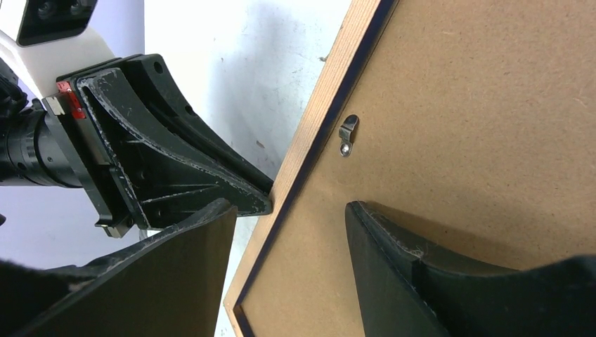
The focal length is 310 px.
Question: depth from camera for the surface at [145, 96]
Answer: 0.189 metres.

Question: Looking at this photo, what's the depth of the surface at [194, 319]?
Answer: 0.093 metres.

Question: Estimate the camera's range to the surface at [162, 79].
Answer: 0.194 metres.

